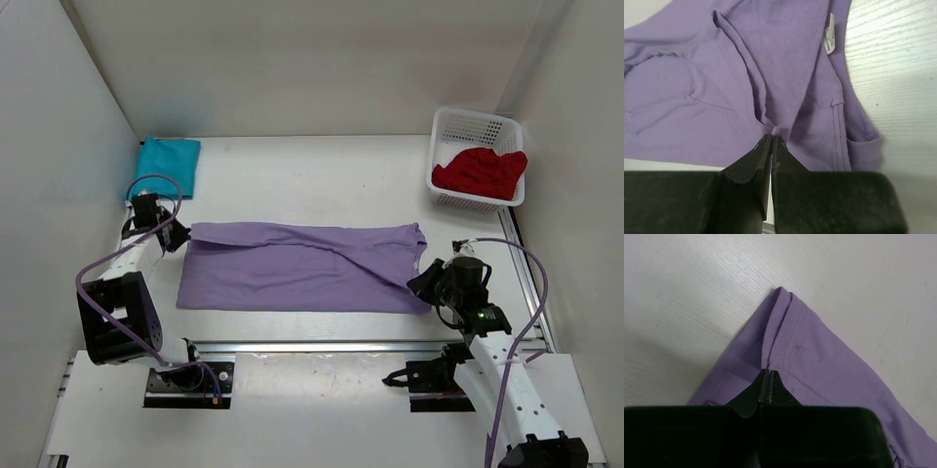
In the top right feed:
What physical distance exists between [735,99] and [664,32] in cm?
17.7

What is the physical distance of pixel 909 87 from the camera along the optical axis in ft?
0.475

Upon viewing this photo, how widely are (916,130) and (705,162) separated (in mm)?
266

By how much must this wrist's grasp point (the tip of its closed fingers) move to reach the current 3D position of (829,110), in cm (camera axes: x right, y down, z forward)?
(5.1, -2.5, 2.7)

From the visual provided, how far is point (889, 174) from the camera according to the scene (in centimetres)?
16.0

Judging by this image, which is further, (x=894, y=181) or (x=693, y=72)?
(x=693, y=72)

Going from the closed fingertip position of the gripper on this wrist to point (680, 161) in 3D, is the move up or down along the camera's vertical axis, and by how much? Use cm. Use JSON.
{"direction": "down", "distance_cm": 5.4}

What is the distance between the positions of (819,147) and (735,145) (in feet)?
0.381

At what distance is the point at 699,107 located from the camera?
11.05 inches

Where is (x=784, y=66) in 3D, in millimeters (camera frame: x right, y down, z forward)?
(4, -55, 199)

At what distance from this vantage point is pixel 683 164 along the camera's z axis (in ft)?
1.061

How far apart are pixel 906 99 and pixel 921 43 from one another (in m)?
0.041

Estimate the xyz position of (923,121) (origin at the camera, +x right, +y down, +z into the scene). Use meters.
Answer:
(0.108, 0.001, 0.143)

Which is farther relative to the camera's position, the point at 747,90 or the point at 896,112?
the point at 747,90

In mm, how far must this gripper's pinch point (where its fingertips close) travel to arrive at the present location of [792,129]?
53

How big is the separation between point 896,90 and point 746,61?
0.156 metres

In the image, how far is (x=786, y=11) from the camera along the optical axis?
0.190m

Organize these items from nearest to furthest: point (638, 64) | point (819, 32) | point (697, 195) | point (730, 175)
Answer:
point (697, 195)
point (730, 175)
point (819, 32)
point (638, 64)

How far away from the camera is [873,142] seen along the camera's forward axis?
156 millimetres

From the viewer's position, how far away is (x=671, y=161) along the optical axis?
34.0 cm

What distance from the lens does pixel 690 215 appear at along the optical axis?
0.099ft

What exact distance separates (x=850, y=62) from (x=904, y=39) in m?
0.041

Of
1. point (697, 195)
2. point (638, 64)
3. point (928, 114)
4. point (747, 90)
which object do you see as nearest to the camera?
point (697, 195)

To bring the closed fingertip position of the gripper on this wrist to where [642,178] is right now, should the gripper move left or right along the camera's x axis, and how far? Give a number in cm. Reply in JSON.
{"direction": "left", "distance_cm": 1.9}

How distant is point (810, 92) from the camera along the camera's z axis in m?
0.185

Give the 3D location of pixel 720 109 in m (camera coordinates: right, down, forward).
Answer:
(-0.081, -0.014, 0.260)

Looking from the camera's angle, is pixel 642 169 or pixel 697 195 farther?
pixel 642 169
